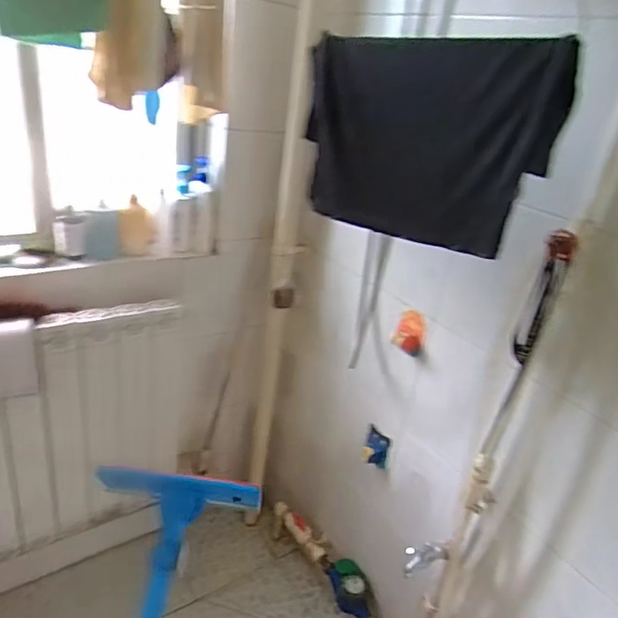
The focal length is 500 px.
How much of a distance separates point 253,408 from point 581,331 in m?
1.064

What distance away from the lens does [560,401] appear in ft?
2.930

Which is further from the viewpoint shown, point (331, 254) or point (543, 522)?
point (331, 254)

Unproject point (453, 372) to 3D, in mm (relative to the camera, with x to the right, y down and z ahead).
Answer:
(310, 137, 1070)

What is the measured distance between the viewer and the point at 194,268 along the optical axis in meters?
1.397

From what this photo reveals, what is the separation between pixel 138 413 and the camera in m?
1.334

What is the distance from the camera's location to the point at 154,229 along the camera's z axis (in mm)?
1295

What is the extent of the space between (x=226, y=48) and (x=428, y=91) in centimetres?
59.8

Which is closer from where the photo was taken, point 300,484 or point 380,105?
point 380,105

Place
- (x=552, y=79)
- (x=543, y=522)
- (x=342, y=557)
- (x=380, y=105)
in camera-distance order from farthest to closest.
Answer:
(x=342, y=557), (x=543, y=522), (x=380, y=105), (x=552, y=79)

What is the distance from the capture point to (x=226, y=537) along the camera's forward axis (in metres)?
1.695

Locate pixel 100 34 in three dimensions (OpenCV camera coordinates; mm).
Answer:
(-396, -519, 937)

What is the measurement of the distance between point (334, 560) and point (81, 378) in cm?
95.4

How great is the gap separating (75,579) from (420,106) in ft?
5.475

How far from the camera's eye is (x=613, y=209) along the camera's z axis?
0.779m

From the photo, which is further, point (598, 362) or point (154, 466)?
point (154, 466)

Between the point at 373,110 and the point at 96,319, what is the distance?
780 millimetres

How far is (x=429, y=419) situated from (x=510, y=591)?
39.5 cm

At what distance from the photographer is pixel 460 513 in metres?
1.072

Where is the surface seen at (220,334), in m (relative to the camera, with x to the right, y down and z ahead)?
(-0.269, 0.078, 1.506)

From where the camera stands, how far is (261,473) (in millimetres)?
1733

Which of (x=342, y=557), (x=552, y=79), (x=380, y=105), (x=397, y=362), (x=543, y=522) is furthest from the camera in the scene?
(x=342, y=557)

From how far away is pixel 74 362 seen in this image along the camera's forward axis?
3.853ft
